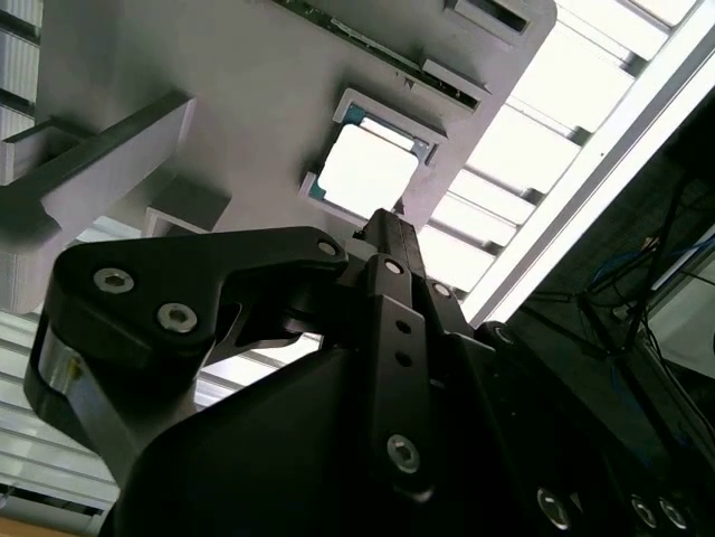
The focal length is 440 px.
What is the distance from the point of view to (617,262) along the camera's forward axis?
1.217 m

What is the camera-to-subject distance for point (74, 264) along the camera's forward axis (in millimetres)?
76

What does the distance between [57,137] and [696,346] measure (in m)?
1.532

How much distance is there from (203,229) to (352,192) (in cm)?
7.9

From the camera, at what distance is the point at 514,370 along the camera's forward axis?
101 mm

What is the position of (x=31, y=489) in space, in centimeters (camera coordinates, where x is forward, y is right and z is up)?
(45.2, -33.5, -23.1)

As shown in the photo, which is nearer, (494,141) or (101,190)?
(101,190)

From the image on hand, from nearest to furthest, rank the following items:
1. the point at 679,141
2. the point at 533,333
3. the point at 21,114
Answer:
the point at 21,114 < the point at 679,141 < the point at 533,333

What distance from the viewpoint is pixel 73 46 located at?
0.215m

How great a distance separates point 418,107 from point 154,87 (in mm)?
135

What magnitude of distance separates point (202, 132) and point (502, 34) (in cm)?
15.5

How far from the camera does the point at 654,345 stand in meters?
1.023

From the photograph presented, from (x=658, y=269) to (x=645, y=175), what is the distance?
25.3 centimetres

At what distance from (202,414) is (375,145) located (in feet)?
0.585

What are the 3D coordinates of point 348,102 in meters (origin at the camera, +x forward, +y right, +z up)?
(0.213, -0.004, 0.078)

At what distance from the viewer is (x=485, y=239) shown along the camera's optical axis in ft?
0.904

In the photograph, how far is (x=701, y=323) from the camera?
118.5 centimetres

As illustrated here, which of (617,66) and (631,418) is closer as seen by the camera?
(617,66)

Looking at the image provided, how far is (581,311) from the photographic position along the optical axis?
1.274 m

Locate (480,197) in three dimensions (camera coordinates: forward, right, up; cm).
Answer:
(25.8, 7.3, 3.9)

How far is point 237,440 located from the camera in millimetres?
63

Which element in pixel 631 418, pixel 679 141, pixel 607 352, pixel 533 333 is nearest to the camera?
pixel 607 352

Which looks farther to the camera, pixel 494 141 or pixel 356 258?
pixel 494 141
